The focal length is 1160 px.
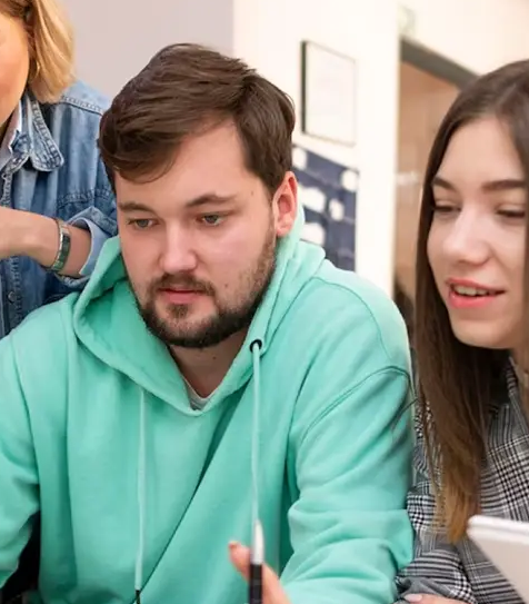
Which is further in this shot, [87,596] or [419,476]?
[87,596]

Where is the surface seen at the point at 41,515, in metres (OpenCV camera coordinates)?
(-0.28, 0.27, 1.43)

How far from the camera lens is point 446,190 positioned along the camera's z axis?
3.71 ft

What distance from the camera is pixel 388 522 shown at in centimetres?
117

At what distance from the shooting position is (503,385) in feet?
3.92

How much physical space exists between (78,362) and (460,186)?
531 mm

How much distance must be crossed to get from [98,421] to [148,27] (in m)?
1.86

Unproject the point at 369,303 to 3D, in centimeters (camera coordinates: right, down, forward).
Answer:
(12, 0, 137)

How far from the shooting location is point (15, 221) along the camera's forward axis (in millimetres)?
1459

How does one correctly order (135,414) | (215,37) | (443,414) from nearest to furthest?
(443,414) → (135,414) → (215,37)

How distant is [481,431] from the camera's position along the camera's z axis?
117 centimetres

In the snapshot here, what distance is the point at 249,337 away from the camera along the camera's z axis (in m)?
1.35

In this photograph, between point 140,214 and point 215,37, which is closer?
point 140,214

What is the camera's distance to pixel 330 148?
3.63 metres

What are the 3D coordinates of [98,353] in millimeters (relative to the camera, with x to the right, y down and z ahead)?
(-198, 61, 1379)

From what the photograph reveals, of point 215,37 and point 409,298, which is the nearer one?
point 409,298

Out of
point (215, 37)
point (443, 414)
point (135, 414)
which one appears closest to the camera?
point (443, 414)

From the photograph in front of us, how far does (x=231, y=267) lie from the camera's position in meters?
1.35

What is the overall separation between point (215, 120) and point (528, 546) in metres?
0.72

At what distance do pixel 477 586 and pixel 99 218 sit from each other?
75 cm

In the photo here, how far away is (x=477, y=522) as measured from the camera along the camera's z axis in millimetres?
813

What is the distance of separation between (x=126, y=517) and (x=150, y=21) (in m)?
1.91

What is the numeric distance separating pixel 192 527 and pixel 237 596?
0.31 feet
